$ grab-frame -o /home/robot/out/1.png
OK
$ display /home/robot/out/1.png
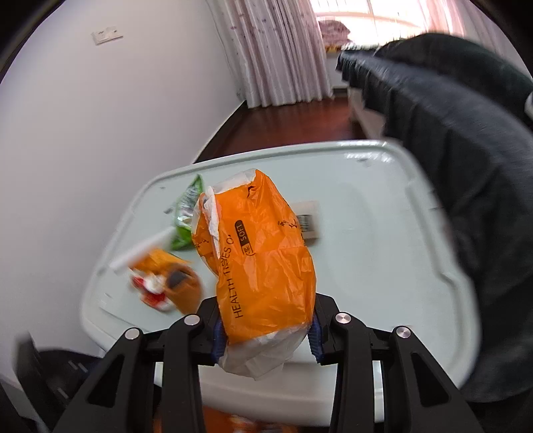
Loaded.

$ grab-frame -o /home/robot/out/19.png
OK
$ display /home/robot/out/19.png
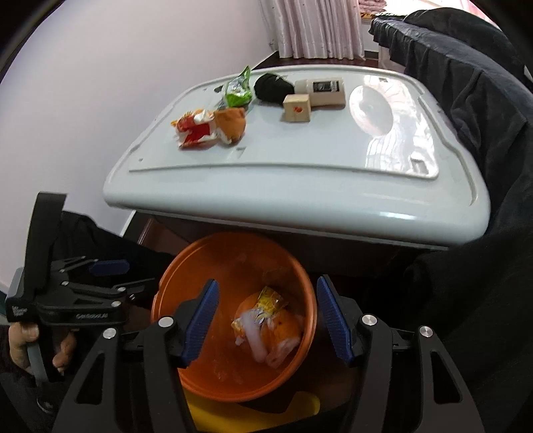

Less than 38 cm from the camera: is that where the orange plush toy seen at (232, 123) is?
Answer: yes
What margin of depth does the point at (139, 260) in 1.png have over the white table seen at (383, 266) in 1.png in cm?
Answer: 3.5 cm
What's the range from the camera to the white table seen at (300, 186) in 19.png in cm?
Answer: 19.4 cm
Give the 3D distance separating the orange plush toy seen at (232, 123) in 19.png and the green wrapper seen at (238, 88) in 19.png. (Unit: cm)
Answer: 14.5 cm
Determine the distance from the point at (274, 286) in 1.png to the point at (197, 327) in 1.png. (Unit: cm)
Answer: 3.6 cm
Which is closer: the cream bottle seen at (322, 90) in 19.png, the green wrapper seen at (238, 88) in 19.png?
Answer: the cream bottle
